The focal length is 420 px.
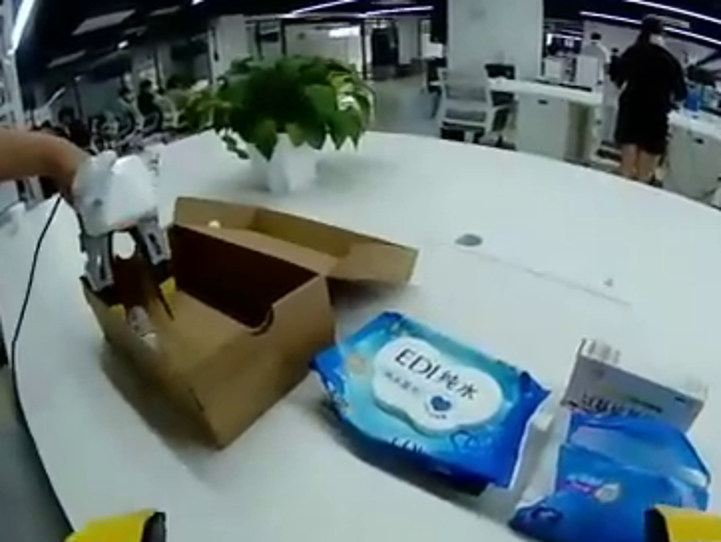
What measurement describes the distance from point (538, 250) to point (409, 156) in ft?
1.82

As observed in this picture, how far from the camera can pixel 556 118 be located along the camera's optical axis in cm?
274.6

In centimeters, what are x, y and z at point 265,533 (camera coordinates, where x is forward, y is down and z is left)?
(24.8, 18.0, 7.2)

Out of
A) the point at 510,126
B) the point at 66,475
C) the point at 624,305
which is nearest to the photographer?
the point at 66,475

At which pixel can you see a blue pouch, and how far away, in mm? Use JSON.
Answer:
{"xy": [612, 481], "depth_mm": 195}

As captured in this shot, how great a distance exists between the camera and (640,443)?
20.7 cm

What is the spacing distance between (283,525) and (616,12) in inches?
267.45

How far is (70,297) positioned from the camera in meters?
0.59

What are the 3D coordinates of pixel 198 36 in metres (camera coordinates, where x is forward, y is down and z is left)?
(5.488, -3.721, 2.578)

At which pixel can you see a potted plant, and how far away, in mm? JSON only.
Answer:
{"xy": [279, 104], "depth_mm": 752}

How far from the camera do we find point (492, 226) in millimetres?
646

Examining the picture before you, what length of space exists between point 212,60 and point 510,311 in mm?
6717

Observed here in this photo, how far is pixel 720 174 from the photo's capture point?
6.606 feet

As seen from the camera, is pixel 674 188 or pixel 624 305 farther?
pixel 674 188

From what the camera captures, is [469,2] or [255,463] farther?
[469,2]

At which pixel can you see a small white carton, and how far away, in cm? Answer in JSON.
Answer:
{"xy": [630, 383], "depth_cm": 26.8}

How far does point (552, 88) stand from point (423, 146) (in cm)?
255.3

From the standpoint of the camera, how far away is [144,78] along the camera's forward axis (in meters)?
5.41

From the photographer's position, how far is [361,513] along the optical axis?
0.847 ft

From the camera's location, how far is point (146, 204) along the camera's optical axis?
13.99 inches
